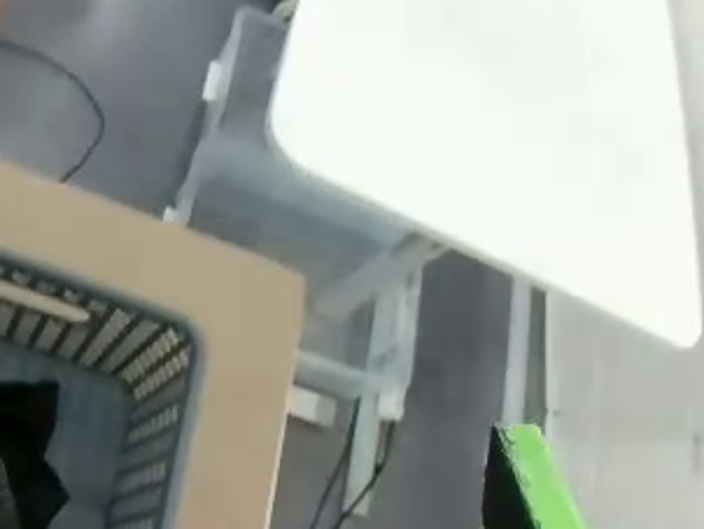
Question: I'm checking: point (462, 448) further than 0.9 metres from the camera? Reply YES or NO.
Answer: YES

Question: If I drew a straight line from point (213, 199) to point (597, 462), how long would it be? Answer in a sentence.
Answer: Point (597, 462) lies at a distance from point (213, 199) of about 0.97 metres.

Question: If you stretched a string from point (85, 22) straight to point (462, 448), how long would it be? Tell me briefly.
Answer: The estimated distance from point (462, 448) to point (85, 22) is 1.25 metres.

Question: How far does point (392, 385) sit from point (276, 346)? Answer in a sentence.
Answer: The real-world distance between point (276, 346) and point (392, 385) is approximately 1.06 metres.

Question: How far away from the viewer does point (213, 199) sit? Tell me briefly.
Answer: By my estimate, point (213, 199) is 1.70 metres from the camera.

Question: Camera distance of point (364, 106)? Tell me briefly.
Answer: Point (364, 106) is at a depth of 0.82 metres.

